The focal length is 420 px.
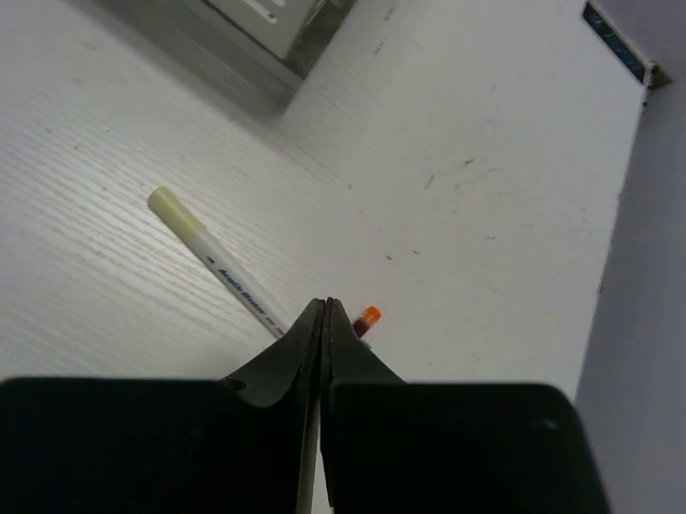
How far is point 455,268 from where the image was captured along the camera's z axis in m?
0.295

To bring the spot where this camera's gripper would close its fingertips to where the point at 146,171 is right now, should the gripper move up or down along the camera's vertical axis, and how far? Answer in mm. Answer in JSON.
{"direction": "up", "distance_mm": 64}

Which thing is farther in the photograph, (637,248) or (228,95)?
(637,248)

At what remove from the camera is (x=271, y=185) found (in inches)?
9.70

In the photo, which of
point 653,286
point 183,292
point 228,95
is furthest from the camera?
point 653,286

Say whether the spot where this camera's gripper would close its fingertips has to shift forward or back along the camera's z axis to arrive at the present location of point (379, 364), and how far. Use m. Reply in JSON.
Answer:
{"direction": "back", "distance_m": 0.059}

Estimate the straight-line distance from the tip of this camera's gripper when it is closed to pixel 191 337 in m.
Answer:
0.097

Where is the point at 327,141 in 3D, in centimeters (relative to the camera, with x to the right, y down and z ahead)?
(-1.0, -7.8, 26.9)

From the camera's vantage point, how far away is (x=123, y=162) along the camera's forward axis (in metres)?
0.214

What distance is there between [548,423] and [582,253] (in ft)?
1.246

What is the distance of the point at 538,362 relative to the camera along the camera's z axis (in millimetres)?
313

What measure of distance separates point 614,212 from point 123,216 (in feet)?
1.347

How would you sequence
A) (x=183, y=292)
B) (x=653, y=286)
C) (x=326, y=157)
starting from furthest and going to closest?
(x=653, y=286)
(x=326, y=157)
(x=183, y=292)

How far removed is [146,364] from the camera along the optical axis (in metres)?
0.201

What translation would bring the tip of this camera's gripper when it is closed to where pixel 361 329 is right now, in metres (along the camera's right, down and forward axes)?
(0.017, 0.023, 0.100)

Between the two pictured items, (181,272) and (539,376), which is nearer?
(181,272)

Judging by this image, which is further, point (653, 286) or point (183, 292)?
point (653, 286)

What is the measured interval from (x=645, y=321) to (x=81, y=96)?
44.3 centimetres

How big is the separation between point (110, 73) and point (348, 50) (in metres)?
0.153

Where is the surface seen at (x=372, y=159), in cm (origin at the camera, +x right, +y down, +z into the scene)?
(1.9, -7.0, 28.2)

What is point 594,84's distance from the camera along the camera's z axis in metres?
0.419

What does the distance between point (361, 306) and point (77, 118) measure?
7.16 inches

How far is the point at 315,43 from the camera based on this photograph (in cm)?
27.2

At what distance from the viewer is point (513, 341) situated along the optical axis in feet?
1.004

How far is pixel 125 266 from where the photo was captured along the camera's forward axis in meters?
0.205

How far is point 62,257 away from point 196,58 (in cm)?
13.3

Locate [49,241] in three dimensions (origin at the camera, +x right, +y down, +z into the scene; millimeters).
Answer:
(-137, -10, 193)
